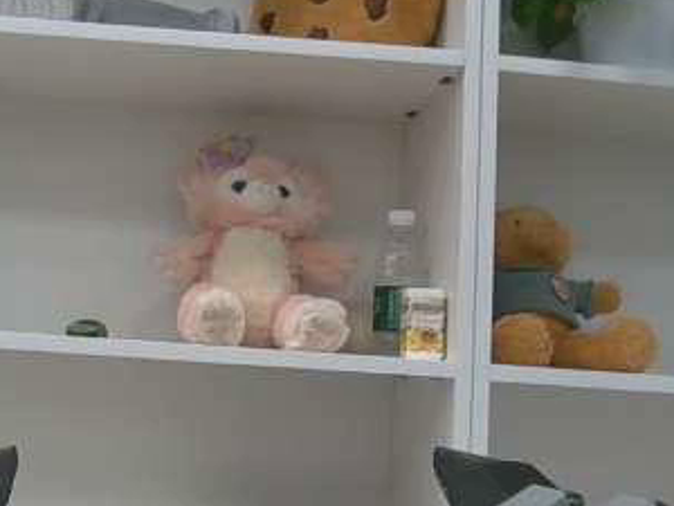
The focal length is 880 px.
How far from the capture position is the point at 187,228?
1168 millimetres

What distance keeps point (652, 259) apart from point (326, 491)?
21.92 inches

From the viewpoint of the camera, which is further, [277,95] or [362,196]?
[362,196]

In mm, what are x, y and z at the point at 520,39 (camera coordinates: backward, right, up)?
(-1227, 238, 284)

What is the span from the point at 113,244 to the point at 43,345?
275 mm

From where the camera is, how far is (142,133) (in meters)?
1.170

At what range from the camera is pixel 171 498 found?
1120mm

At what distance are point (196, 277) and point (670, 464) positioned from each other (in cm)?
70.4

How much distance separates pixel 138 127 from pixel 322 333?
411 mm

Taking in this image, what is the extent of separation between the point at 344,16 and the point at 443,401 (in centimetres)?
47.4

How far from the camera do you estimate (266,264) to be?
104.7 centimetres

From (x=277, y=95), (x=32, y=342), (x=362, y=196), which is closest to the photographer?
(x=32, y=342)

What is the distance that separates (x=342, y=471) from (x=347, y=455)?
0.021 m

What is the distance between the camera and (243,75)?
3.429 feet

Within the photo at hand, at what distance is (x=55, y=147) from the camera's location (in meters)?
1.142

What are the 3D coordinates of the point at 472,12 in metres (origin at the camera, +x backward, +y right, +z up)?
(-1.033, 0.149, 0.271)

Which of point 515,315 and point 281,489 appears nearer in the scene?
point 515,315

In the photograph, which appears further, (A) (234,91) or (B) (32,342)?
(A) (234,91)

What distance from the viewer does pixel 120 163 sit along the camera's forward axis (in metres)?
1.159

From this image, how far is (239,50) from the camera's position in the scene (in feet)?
3.184

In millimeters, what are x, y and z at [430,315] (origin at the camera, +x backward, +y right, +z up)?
(-1011, 100, -70)

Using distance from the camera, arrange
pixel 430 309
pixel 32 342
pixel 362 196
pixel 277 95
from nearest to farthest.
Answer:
pixel 32 342 < pixel 430 309 < pixel 277 95 < pixel 362 196

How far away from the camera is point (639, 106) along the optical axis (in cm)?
114.8
